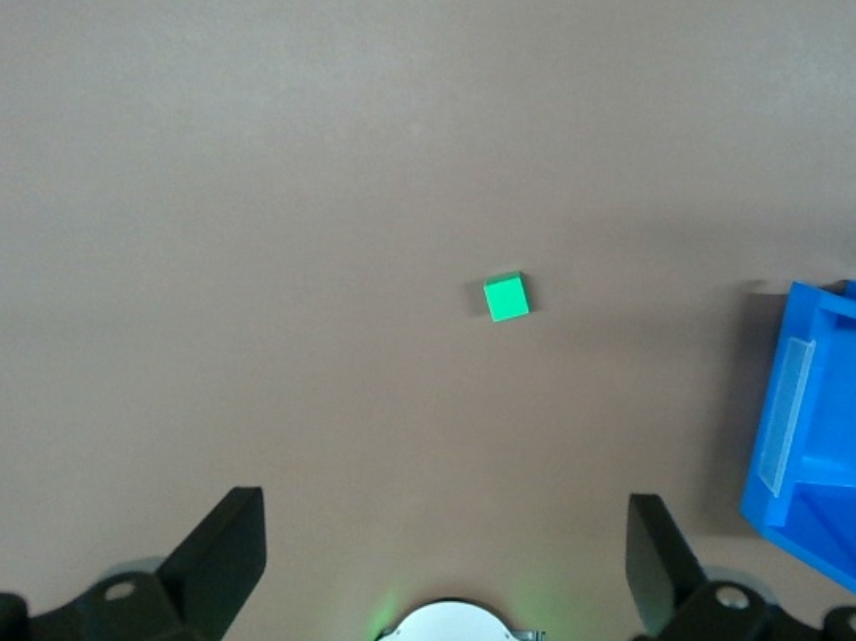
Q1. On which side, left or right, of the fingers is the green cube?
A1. right

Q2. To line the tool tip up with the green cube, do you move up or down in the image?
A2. up

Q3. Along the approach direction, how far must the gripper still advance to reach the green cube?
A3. 42.3 cm

